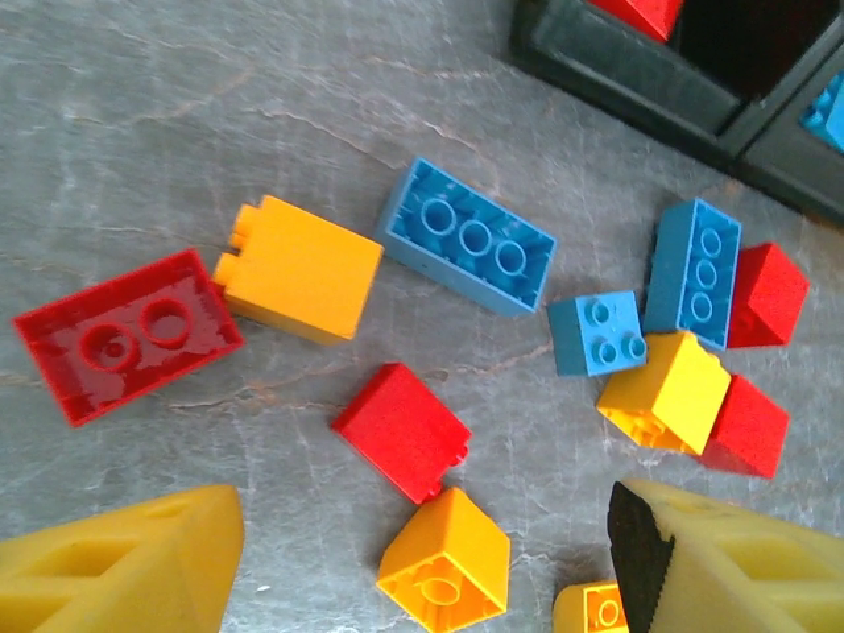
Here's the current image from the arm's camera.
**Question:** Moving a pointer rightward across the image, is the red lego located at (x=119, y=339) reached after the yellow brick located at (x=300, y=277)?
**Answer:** No.

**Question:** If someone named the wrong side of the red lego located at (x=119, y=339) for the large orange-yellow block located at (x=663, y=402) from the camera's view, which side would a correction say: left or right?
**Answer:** Right.

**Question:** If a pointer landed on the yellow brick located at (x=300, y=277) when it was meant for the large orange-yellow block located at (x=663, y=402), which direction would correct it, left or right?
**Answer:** Right.

